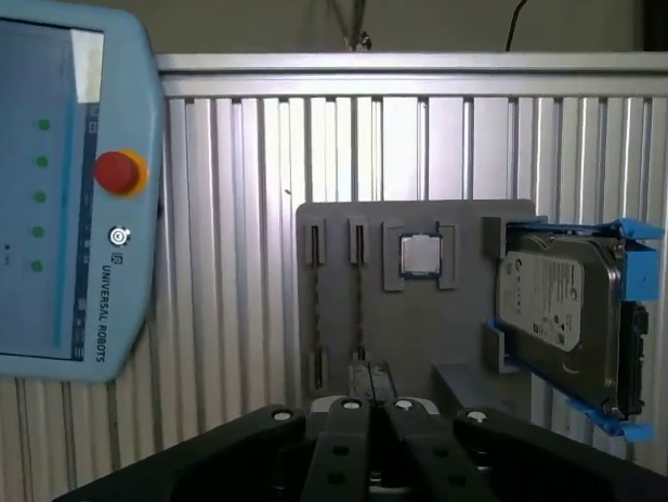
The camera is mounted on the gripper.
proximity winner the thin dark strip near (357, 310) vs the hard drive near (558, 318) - the hard drive
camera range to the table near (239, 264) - 0.37 m
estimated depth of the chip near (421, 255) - 0.36 m
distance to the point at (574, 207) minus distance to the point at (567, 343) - 0.11 m
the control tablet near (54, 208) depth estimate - 0.34 m
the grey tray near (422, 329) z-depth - 0.37 m
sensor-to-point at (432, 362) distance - 0.38 m
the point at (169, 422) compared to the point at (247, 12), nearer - the point at (169, 422)
